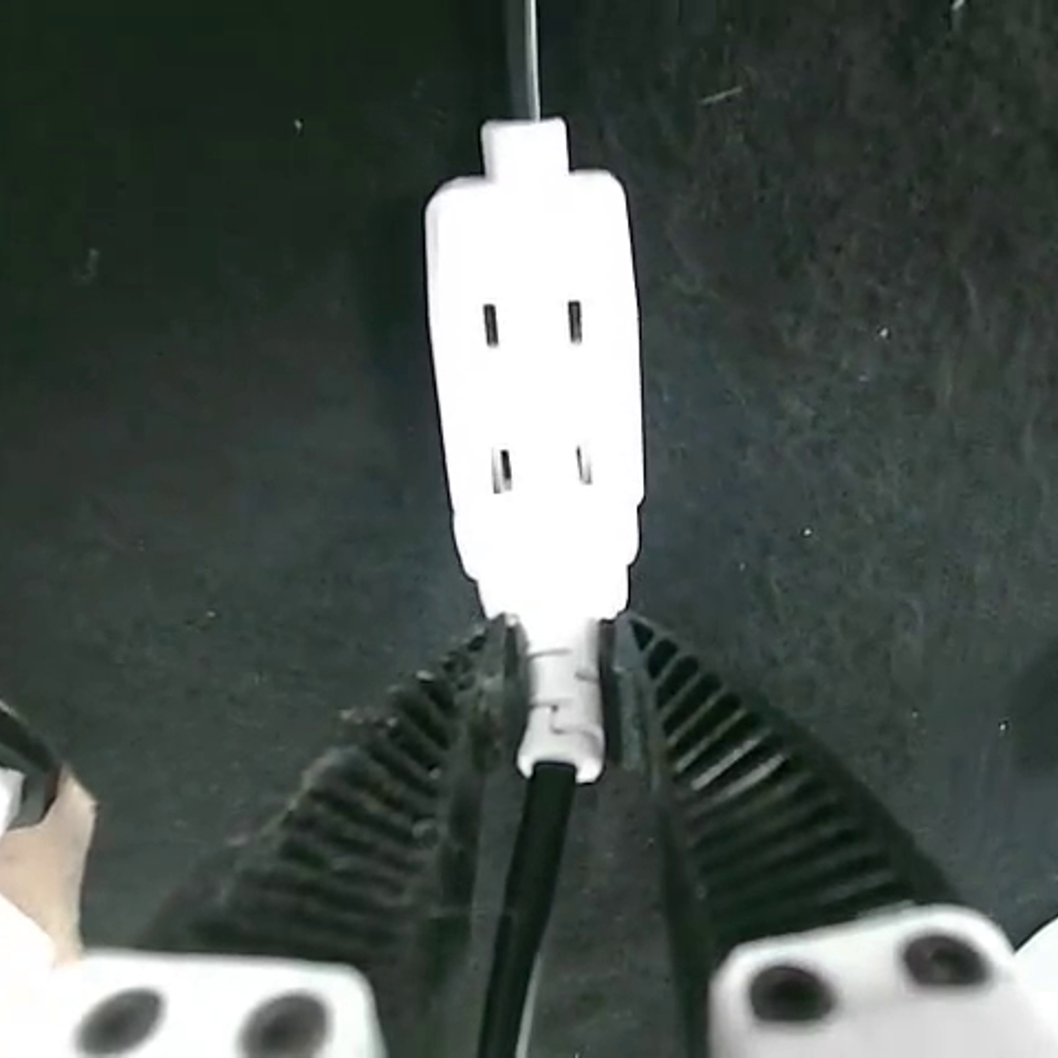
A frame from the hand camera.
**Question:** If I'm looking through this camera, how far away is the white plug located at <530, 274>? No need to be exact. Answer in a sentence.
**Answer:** The camera is separated from the white plug located at <530, 274> by 14 cm.

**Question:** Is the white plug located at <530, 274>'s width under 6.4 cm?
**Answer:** Yes.

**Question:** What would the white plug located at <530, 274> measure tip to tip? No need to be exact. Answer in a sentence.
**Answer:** The overall length of the white plug located at <530, 274> works out to 9 cm.

